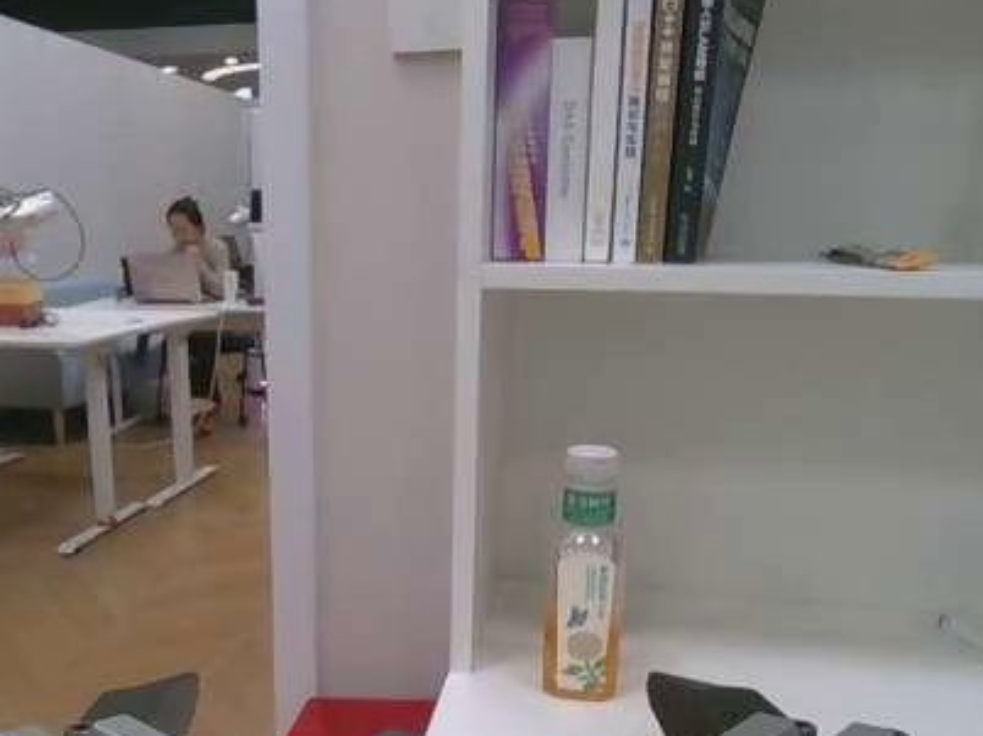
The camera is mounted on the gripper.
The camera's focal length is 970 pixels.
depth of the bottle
75.9 cm
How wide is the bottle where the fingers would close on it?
5.1 cm
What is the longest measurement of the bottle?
20.7 cm
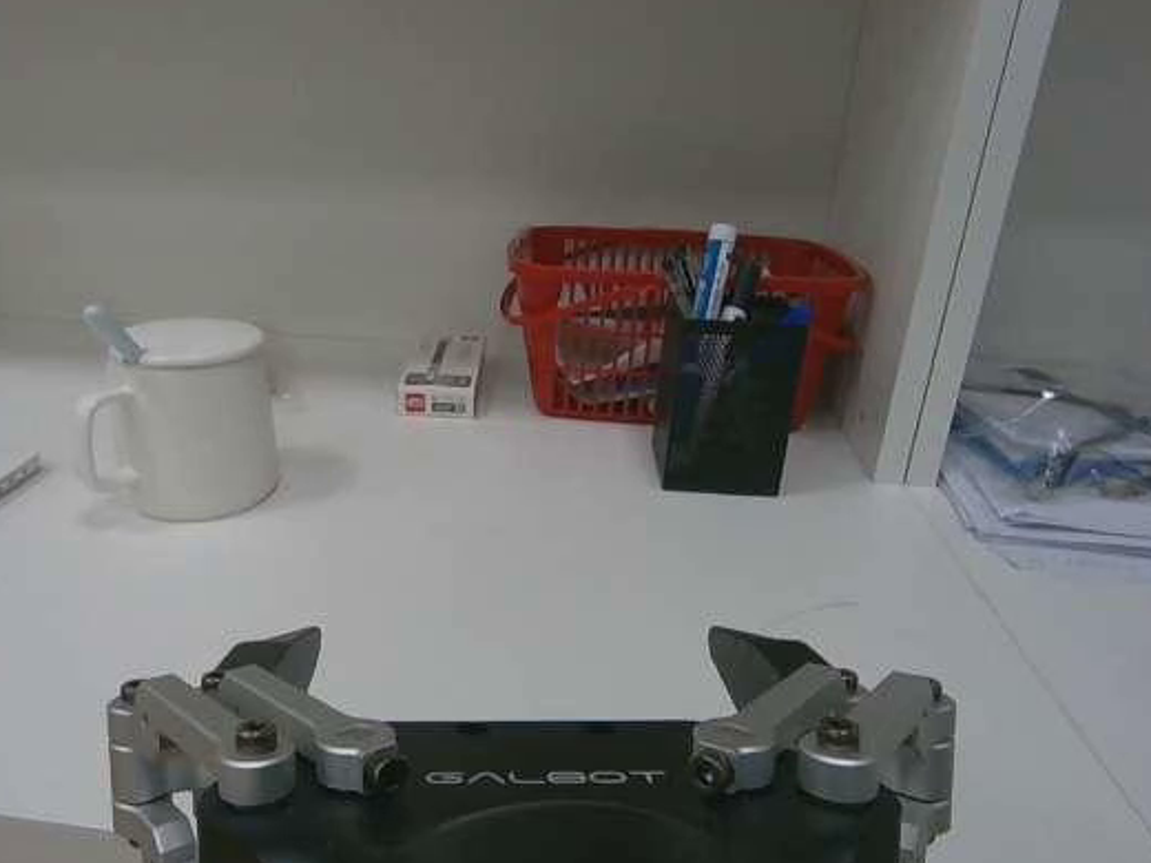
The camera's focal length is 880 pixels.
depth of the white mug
47.0 cm
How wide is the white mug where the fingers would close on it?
10.7 cm
